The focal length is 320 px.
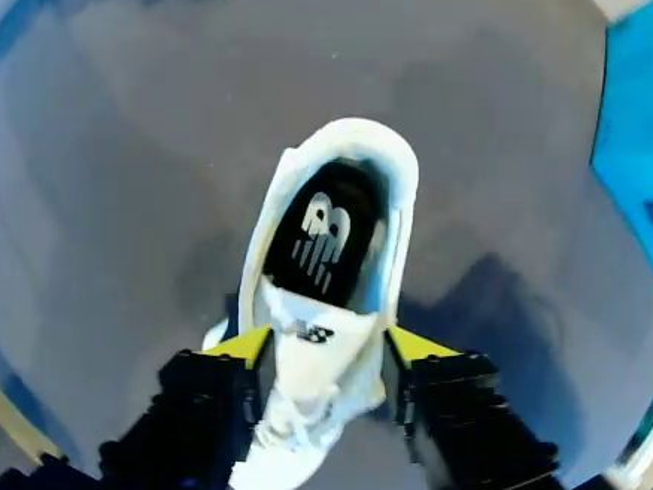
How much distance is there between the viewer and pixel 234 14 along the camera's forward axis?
0.21m

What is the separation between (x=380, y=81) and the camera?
8.90 inches

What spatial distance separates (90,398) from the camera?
22.2 centimetres

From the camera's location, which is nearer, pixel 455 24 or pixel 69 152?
pixel 69 152

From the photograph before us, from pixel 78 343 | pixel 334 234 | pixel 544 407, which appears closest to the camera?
pixel 334 234

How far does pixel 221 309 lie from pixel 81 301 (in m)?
0.14

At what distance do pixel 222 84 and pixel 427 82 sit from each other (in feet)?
0.56

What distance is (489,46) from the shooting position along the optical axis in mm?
233

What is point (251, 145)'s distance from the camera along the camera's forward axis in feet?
0.72

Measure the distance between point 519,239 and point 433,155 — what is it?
4.63 inches

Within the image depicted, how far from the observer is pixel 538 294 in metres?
0.26

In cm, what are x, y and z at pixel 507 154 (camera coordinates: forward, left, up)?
(24.5, -16.7, 8.0)

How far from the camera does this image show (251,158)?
0.22m

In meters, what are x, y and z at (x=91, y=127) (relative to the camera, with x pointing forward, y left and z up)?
(0.202, 0.206, 0.096)

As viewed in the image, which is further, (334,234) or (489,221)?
(489,221)

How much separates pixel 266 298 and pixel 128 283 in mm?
158

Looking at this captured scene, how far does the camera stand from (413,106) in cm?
23.1
